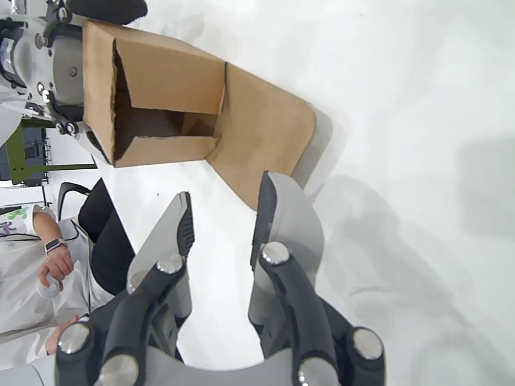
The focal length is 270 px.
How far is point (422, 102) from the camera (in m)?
0.10
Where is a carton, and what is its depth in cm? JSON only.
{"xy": [160, 98], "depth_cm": 16.4}
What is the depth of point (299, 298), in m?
0.07
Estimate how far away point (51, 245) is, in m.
0.76
